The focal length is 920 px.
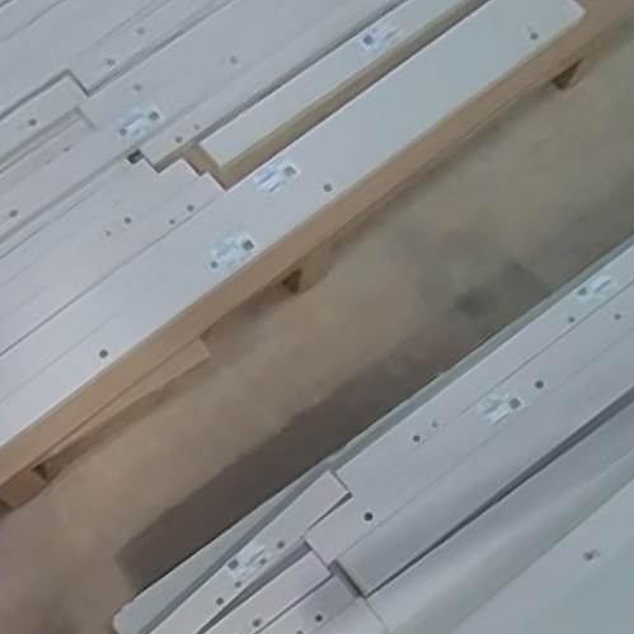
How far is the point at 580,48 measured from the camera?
4.639 ft

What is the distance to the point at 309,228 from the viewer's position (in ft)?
4.205

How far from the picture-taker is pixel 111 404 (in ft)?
3.964

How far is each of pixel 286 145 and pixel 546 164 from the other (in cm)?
48.1

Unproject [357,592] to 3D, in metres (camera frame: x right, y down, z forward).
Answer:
(0.052, 0.358, 1.183)

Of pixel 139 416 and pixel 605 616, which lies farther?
pixel 139 416

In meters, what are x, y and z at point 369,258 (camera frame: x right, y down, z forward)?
(0.079, -0.090, 1.488)

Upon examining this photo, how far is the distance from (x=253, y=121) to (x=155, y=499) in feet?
1.868

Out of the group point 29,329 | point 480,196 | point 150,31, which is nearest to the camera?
point 29,329

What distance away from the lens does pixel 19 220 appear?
4.133ft

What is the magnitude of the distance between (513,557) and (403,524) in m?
0.150

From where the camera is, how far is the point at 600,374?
4.260ft

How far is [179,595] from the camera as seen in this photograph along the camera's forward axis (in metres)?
1.182

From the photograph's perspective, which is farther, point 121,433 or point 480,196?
point 480,196

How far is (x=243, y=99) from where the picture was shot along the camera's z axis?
4.353 feet

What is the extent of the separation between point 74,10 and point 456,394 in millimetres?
779

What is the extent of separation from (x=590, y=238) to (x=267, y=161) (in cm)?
55.5

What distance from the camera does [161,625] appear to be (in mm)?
1169

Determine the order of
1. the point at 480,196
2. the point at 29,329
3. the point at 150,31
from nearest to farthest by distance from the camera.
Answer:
1. the point at 29,329
2. the point at 150,31
3. the point at 480,196

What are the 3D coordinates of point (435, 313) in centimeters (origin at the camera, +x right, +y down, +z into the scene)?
(18.1, -0.3, 147.5)

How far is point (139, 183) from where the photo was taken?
128.5 cm

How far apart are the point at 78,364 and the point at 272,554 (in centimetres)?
36.0

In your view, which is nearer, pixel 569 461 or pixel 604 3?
pixel 569 461
